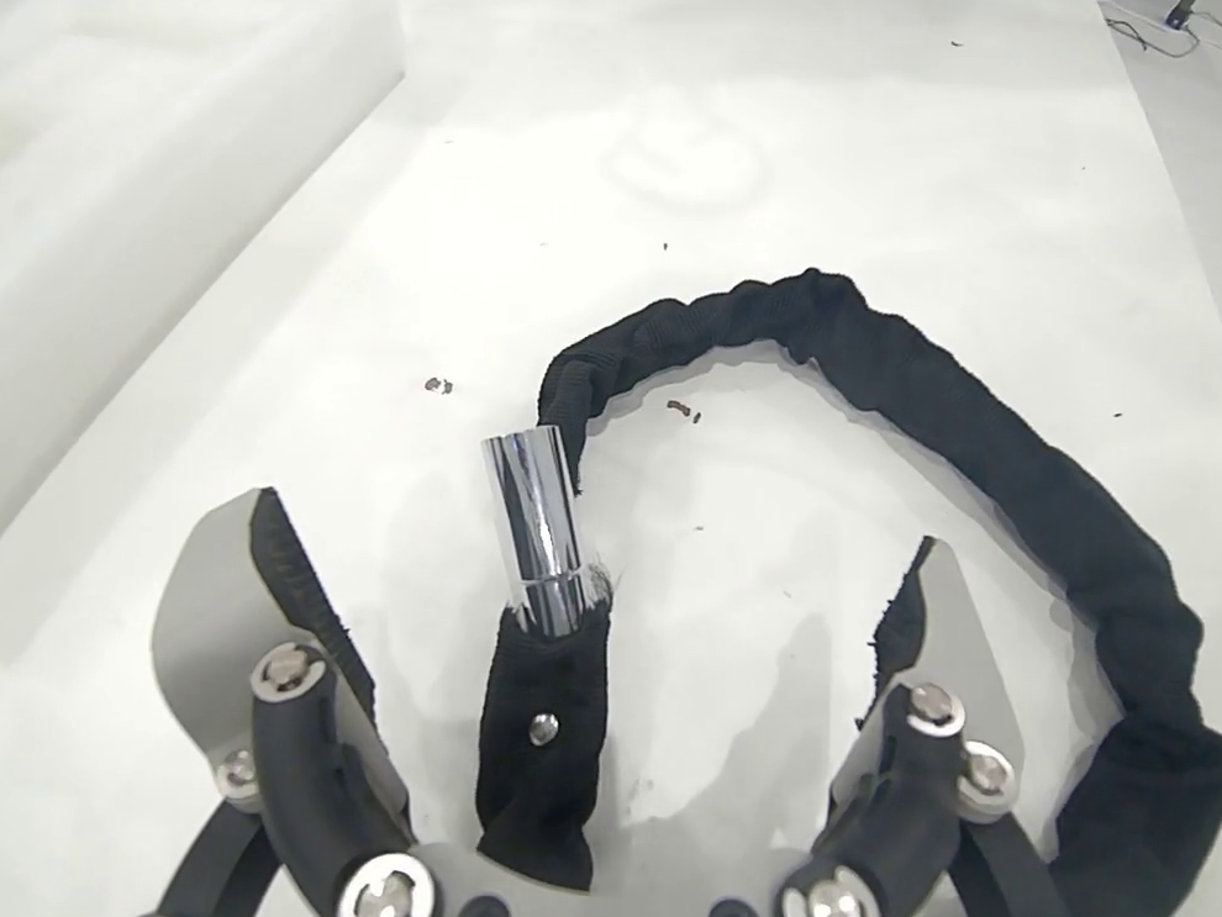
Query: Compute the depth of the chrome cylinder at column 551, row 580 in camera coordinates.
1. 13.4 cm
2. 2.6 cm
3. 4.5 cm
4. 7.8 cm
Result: 1. 13.4 cm
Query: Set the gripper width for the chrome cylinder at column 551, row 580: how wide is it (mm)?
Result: 18 mm
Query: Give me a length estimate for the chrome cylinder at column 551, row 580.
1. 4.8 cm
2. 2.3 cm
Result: 1. 4.8 cm
